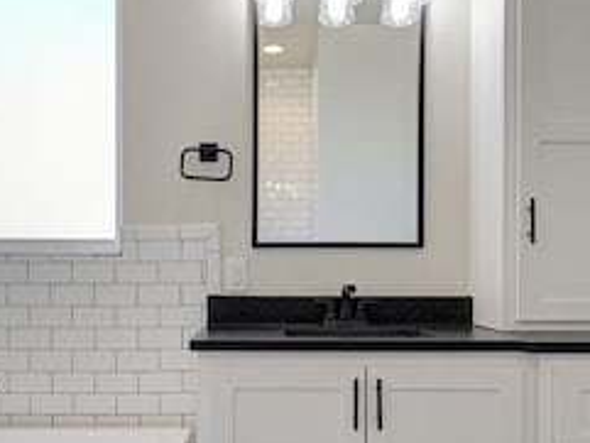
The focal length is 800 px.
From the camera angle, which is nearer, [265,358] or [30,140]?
[265,358]

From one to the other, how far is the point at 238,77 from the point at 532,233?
109cm

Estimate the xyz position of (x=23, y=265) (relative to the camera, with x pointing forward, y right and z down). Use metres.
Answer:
(2.70, -0.93, 0.15)

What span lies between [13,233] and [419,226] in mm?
1431

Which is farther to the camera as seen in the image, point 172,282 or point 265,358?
point 172,282

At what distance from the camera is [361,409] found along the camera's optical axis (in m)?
2.15

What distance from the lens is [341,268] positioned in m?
2.74

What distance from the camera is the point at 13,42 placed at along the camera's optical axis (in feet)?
9.40

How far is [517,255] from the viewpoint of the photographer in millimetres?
2402

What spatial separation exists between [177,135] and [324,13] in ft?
2.09

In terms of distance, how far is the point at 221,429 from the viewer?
213 centimetres

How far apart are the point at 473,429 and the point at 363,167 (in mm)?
991

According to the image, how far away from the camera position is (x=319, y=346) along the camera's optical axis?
7.07ft

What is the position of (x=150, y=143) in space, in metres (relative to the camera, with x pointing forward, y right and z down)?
(2.74, -0.50, -0.26)

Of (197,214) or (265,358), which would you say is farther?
(197,214)

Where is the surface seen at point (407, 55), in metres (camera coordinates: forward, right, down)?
(2.78, 0.38, -0.56)

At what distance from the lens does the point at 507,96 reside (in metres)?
2.42

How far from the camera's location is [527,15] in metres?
2.42

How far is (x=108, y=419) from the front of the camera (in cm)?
268

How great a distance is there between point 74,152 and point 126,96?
0.30m

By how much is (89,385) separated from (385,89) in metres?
1.43
